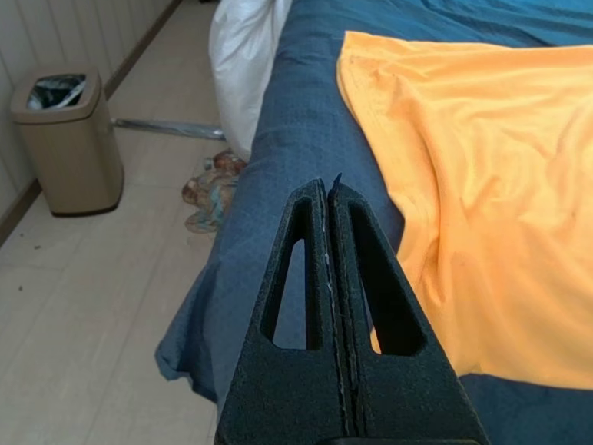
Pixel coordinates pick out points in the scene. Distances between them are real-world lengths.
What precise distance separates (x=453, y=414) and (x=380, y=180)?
336 millimetres

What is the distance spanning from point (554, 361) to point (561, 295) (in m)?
0.046

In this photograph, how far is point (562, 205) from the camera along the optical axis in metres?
0.386

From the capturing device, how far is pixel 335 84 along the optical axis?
507 mm

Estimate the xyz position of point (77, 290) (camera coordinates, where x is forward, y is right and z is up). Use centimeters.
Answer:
(105.5, -46.6, -14.5)

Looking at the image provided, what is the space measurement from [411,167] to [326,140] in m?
0.081

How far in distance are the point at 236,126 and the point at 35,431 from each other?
69.7 centimetres

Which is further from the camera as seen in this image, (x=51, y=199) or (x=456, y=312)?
(x=51, y=199)

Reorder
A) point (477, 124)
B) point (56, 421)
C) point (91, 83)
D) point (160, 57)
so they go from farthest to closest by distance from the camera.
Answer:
point (160, 57) → point (91, 83) → point (56, 421) → point (477, 124)

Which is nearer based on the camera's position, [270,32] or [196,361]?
[196,361]

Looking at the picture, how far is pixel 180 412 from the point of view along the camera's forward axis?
88.5 centimetres

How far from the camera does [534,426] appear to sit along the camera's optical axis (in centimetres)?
33.8

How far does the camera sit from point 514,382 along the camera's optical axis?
1.134ft

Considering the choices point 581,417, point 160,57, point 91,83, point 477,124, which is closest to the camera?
point 581,417

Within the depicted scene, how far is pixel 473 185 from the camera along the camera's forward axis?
0.389 meters

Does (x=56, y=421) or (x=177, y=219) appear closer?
(x=56, y=421)

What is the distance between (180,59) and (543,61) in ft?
4.753

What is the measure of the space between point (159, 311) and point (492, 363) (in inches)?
31.36

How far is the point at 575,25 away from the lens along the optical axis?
2.082 ft

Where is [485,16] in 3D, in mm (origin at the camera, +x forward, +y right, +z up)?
(657, 245, 269)

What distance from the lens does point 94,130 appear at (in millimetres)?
1092

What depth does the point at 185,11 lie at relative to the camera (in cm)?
203.7

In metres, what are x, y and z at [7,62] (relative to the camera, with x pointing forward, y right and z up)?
(1.104, -0.655, 0.362)
